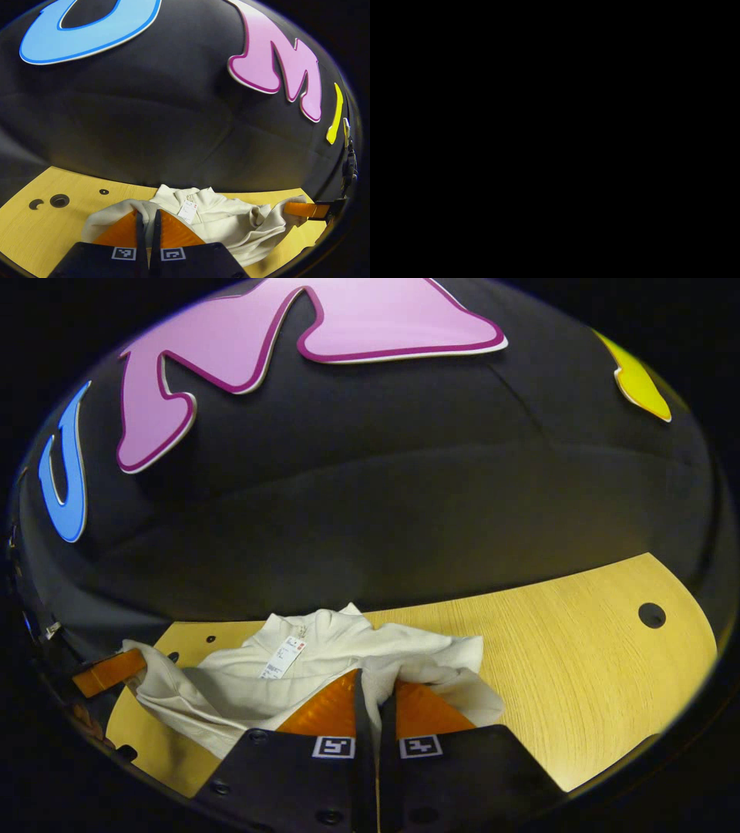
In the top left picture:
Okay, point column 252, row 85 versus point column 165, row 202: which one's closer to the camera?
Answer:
Point column 252, row 85.
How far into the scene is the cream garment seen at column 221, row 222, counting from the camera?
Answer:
Around 26.5 centimeters.
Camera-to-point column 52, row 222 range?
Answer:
Around 13.6 centimeters.
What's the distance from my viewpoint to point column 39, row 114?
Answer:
Around 16.1 centimeters.
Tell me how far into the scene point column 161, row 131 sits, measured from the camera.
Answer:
Around 22.6 centimeters.
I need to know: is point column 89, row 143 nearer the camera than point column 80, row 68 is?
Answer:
Nope.
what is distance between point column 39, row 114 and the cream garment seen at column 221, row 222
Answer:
Around 47.9 centimeters.
